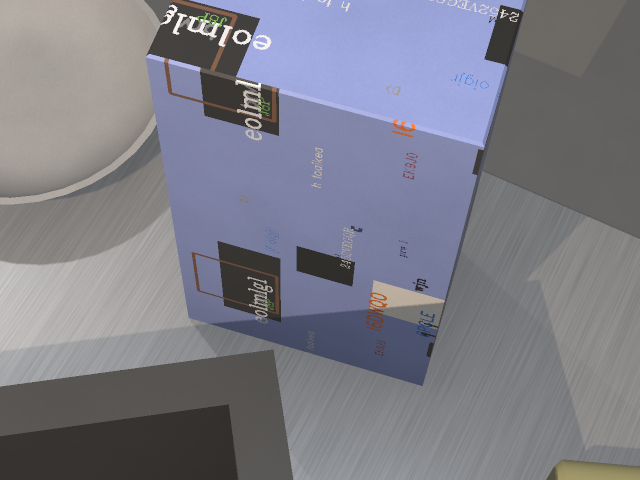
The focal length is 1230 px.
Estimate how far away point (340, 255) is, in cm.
38.4
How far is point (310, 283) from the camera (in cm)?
40.8
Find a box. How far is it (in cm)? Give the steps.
Location: (328, 164)
Edges: (154, 108), (475, 193)
Size in pixels = √((475 − 154)² + (193 − 108)²) = 332 px
Actual size ≈ 9.2 cm
Depth = focal length × actual size / size in pixels = 1230 × 9.2 / 332 = 34.1 cm
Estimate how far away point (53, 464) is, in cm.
28.4
